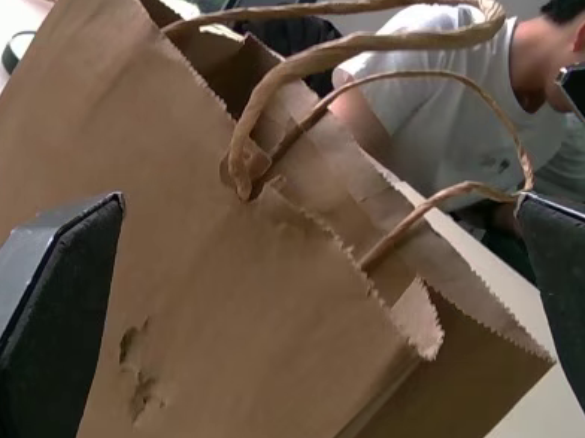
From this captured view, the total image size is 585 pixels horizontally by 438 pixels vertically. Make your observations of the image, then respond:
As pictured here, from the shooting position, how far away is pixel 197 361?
159mm

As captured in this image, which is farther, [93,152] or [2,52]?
[2,52]

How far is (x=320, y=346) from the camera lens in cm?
13.6

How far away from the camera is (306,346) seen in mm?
139

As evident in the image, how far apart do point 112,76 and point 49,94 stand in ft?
0.133

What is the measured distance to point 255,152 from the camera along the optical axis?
16.0 cm

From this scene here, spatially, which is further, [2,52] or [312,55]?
[2,52]

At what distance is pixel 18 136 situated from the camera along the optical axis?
0.238m

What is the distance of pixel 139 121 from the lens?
192mm

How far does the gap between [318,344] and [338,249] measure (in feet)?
0.073

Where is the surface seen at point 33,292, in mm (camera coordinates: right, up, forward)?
(-30, -9, 69)

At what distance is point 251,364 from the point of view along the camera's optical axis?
14.8 centimetres

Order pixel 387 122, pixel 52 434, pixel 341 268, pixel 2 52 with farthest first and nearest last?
pixel 387 122, pixel 2 52, pixel 341 268, pixel 52 434

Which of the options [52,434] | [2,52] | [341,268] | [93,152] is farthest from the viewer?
[2,52]

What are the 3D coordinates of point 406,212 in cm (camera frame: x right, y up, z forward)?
(3.1, 0.2, 16.3)

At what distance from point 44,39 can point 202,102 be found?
10.6 centimetres

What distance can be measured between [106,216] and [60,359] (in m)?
0.029

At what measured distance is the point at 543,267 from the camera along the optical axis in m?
0.099

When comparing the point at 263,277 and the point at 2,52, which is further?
the point at 2,52

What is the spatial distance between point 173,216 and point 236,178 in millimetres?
27

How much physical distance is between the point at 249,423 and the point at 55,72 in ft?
0.523

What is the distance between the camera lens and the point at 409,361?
123 mm

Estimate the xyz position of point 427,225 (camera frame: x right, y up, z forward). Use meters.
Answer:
(0.037, -0.002, 0.162)
